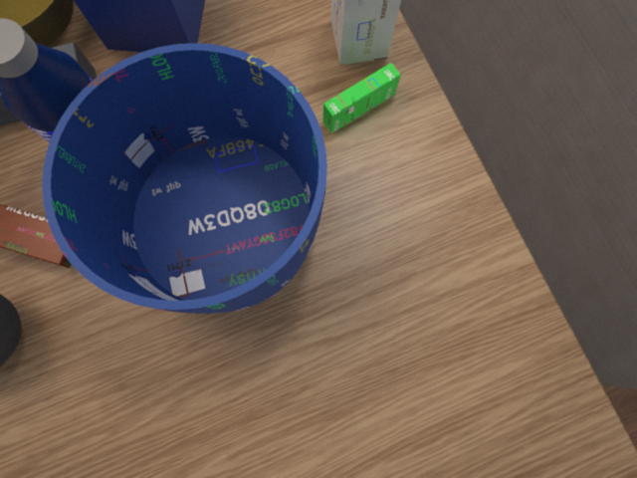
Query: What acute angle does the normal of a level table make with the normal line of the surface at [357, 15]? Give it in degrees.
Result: 90 deg.
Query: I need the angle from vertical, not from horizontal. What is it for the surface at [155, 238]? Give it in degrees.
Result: 90 deg.
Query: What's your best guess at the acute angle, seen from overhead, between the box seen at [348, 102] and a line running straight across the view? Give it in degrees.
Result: 34 deg.
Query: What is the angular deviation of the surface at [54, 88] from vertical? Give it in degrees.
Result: 26 deg.
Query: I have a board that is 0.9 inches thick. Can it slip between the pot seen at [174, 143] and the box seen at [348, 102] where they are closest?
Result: Yes.
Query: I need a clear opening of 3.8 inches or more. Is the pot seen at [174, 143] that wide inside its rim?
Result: Yes.
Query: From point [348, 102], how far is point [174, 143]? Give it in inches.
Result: 5.8 inches.
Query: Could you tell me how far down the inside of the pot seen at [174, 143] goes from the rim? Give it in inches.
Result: 4.2 inches.
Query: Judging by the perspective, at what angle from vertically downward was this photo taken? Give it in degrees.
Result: 14 deg.
